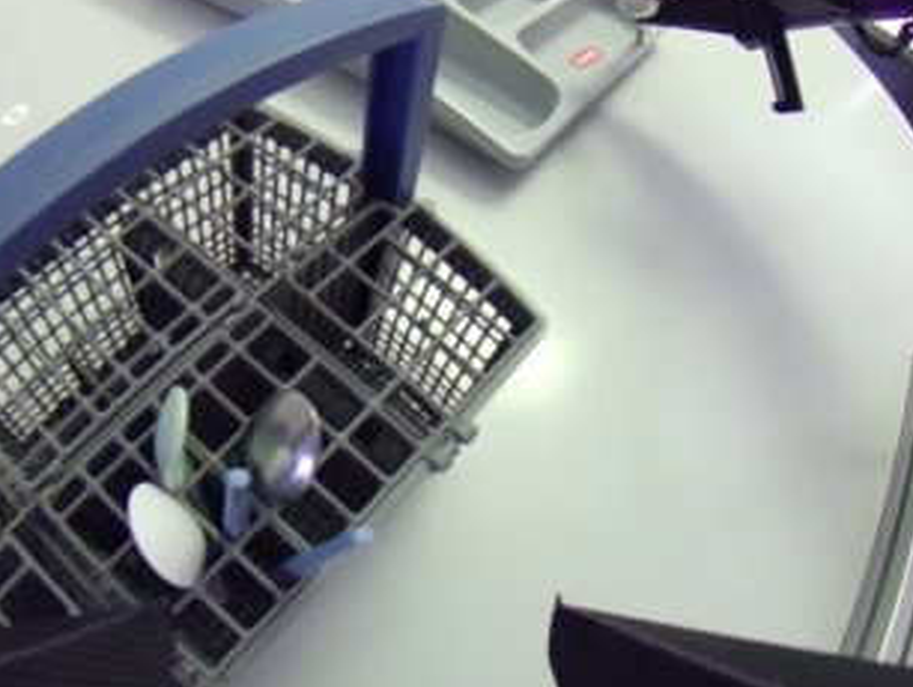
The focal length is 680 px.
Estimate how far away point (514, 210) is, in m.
0.380
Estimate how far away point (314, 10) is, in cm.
12.2
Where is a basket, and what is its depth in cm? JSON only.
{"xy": [326, 291], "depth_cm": 21.2}
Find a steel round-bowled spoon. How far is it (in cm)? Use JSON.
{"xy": [287, 434], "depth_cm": 17.0}
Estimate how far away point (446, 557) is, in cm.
30.7
